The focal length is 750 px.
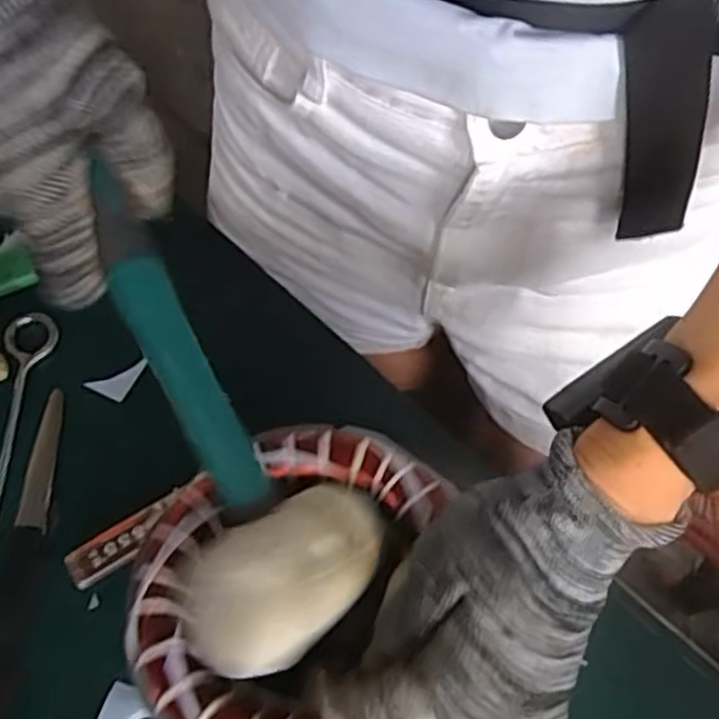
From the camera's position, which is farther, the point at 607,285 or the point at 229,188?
the point at 229,188

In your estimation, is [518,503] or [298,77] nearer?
[518,503]

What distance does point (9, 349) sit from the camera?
18.93 inches

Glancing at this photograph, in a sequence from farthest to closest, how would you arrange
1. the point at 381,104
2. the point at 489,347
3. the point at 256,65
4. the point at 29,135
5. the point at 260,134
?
the point at 489,347, the point at 260,134, the point at 256,65, the point at 381,104, the point at 29,135

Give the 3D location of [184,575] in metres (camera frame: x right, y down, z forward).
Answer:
(-0.067, 0.083, 0.286)

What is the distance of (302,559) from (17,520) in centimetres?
25.7

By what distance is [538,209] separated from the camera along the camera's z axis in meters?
0.379

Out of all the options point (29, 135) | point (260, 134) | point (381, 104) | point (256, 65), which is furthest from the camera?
point (260, 134)

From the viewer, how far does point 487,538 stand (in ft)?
0.854

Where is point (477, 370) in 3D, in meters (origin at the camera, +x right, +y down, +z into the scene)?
(0.085, 0.008, 0.534)

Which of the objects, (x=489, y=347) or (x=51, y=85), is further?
(x=489, y=347)

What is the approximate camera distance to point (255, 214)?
514 mm

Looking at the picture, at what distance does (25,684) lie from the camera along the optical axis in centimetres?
40.4

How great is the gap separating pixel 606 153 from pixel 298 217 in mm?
213

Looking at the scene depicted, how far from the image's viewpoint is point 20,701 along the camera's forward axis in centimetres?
40.1

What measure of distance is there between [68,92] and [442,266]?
211 mm

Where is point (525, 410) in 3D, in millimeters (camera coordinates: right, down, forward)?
(118, 37, 527)

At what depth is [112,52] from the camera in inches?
10.48

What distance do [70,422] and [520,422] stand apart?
0.303 meters

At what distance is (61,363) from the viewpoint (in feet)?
1.581

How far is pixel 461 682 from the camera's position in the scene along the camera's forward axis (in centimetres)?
24.5

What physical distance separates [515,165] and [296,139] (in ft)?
0.455

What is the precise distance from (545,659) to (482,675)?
31 mm
